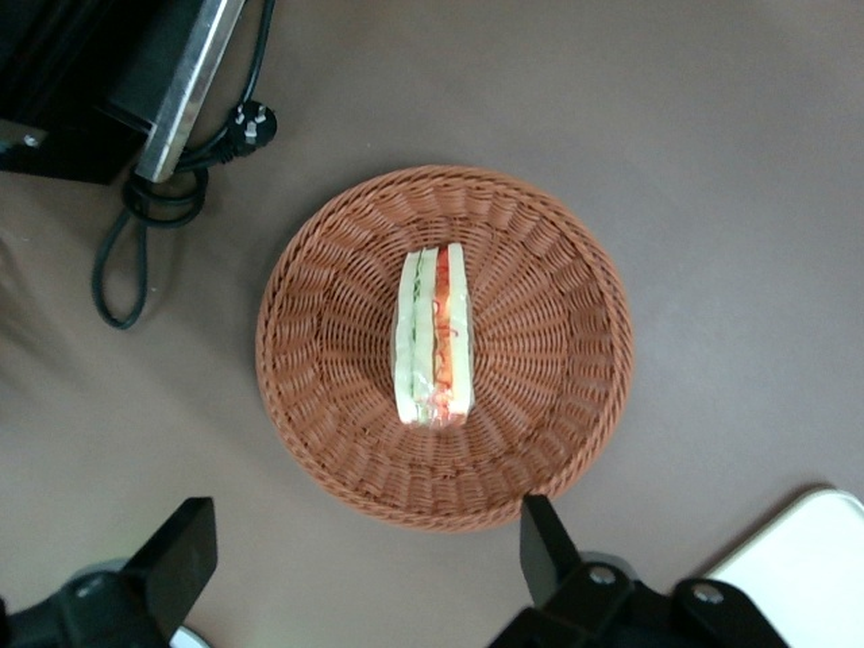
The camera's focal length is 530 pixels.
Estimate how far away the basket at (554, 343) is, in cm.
41.7
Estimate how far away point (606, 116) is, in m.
0.423
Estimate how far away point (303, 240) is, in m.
0.396
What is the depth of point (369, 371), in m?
0.458
